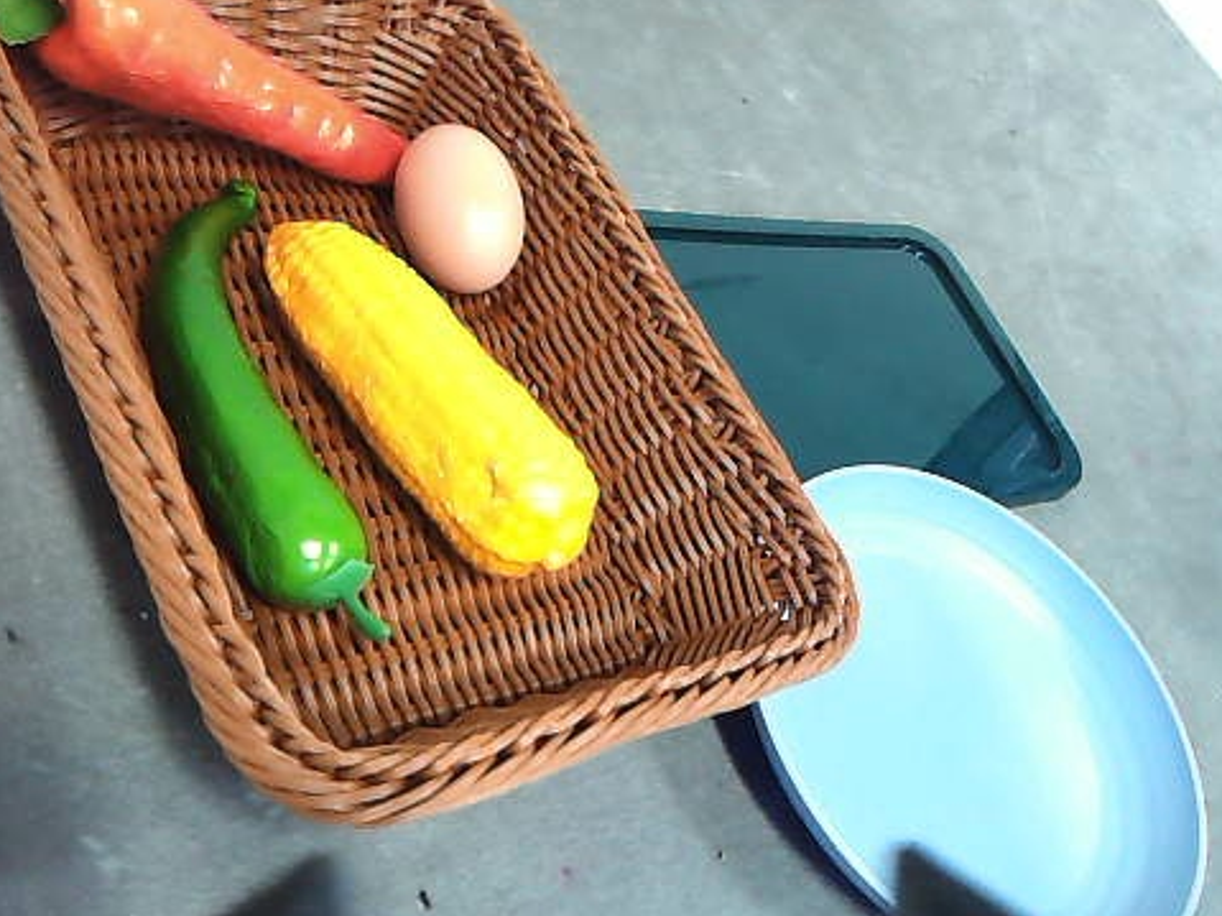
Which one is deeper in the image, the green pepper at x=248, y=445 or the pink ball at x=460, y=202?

My answer is the pink ball.

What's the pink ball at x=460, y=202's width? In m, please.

Roughly 0.043 meters.

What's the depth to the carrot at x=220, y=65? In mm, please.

It's about 351 millimeters away.

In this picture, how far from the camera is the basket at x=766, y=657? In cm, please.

I'd estimate 32.1 centimeters.

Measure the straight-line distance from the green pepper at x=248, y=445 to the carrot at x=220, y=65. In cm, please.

Close to 13.2 centimeters.

